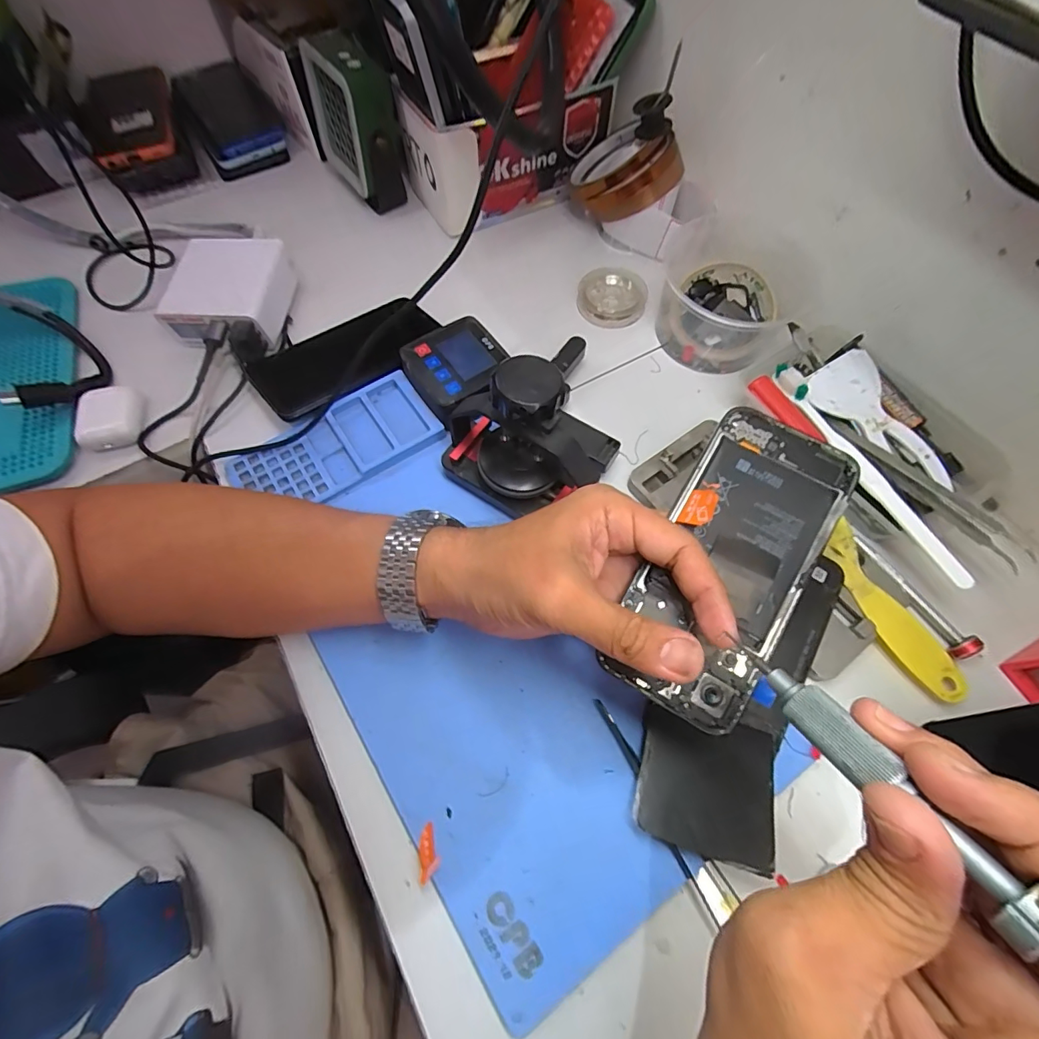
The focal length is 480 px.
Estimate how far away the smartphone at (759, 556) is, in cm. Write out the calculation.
Edges: (800, 434), (656, 704)
Real size parallel to the image plane: about 15.3 cm
Size in the image = sqrt((800 - 656)^2 + (704 - 434)^2) = 306 px
Depth = focal length * real size / size in the image = 480 * 15.3 / 306 = 24.0 cm
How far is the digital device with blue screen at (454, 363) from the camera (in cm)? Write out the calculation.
Edges: (416, 391), (489, 333)
Real size parallel to the image plane: about 7.2 cm
Size in the image = sqrt((489 - 416)^2 + (391 - 333)^2) = 93 px
Depth = focal length * real size / size in the image = 480 * 7.2 / 93 = 37.2 cm
